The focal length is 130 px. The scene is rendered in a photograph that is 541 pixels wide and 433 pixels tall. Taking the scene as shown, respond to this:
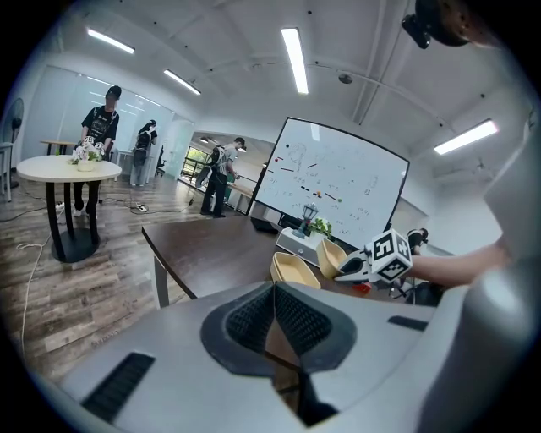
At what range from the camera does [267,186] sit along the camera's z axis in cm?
119.0

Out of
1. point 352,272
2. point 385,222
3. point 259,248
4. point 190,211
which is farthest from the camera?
point 190,211

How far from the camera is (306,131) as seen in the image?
102.3 cm

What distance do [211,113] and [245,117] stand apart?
167.8 centimetres

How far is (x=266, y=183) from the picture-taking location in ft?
3.905

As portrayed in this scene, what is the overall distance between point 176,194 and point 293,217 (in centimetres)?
344.3

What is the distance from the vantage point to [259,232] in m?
0.707

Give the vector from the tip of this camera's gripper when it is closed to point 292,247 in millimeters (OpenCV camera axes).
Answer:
(89, 91, 482)

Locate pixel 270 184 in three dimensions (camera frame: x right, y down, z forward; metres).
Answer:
(-0.022, -0.304, 1.180)

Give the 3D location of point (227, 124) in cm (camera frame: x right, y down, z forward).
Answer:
(-147.6, -305.7, 355.7)

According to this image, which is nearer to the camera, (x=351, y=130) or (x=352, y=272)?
(x=352, y=272)

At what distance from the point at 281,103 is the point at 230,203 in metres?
3.274

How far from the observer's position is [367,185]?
0.885 m

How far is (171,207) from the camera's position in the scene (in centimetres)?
216.4

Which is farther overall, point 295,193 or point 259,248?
point 295,193

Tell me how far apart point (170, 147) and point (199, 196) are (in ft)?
9.046

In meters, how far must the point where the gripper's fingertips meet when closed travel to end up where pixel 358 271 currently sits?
0.272

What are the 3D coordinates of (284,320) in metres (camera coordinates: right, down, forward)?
(0.009, 0.081, 0.084)

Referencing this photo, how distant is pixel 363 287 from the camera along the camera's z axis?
1.515 ft

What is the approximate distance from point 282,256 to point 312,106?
12.955 feet

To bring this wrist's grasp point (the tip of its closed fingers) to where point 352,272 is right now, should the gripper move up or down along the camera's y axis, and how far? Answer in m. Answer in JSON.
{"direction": "down", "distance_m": 0.089}

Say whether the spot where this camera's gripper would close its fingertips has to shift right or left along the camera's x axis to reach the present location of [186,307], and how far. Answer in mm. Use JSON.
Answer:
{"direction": "left", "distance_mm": 58}

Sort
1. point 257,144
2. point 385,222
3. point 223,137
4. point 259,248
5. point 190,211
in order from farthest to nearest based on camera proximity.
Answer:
1. point 223,137
2. point 257,144
3. point 190,211
4. point 385,222
5. point 259,248

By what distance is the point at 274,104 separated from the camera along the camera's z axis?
9.755ft

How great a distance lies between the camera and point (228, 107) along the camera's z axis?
3462 mm

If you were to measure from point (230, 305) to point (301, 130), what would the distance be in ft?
4.362

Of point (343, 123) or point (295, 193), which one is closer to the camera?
point (295, 193)
